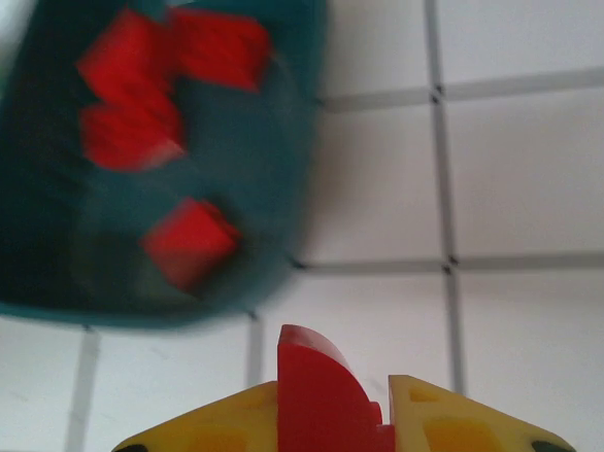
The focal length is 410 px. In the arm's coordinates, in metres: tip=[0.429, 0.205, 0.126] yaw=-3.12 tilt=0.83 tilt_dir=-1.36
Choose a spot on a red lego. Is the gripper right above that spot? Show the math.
Red lego: pixel (321, 411)
Where the gripper would land: (334, 401)
Offset right in the picture: about 0.004 m
Offset up in the picture: about -0.001 m
Picture right, in the arm's axes = (cos(yaw), sin(yaw)) = (cos(-3.12), sin(-3.12)) = (-1.000, -0.022)
Picture up, in the arm's axes = (-sin(yaw), cos(yaw)) = (0.022, -1.000)
Move = offset right * picture right + offset up * picture up = 0.004 * (-1.000, -0.022) + (-0.001) * (0.022, -1.000) = (-0.004, 0.001) m
New position = tip + move = (0.429, 0.205) + (-0.004, 0.001) = (0.425, 0.206) m
Distance to move = sqrt((-0.004)^2 + 0.001^2) = 0.004 m
Lined up (within 0.02 m)? 0.004 < 0.02, so yes
